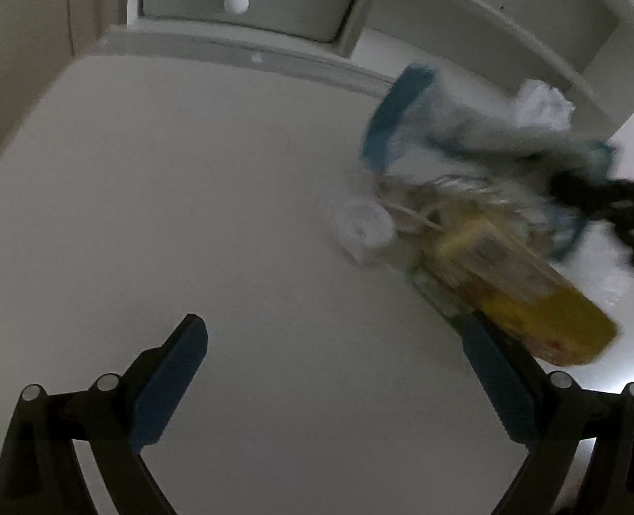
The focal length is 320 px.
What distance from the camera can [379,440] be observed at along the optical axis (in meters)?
0.157

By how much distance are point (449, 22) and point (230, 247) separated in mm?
467

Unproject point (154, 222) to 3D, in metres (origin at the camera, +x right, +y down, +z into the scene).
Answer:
(-0.104, -0.020, 0.182)

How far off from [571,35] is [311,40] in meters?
0.483

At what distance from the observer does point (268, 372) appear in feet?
0.531

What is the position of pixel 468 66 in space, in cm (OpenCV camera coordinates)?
(25.6, -32.0, 42.1)

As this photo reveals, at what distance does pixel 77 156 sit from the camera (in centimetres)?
18.4

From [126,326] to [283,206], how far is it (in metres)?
0.129

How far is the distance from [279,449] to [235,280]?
0.099 meters

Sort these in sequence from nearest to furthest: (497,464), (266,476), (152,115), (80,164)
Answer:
(266,476) < (497,464) < (80,164) < (152,115)

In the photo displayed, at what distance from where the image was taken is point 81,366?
130 millimetres

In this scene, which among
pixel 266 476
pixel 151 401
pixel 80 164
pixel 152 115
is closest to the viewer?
pixel 151 401

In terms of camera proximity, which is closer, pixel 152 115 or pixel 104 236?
pixel 104 236

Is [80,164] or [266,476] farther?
[80,164]

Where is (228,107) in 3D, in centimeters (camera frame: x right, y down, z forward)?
(-8.0, -13.0, 24.9)

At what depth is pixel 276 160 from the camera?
0.234 meters

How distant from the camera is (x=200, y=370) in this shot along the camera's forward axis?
5.98 inches

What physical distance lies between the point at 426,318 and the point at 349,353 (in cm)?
6.2

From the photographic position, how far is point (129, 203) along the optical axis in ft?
0.598

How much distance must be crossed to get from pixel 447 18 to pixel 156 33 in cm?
41.4

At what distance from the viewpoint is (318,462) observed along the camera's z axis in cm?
14.4

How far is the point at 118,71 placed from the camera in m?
0.237

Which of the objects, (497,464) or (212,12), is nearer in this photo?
(497,464)
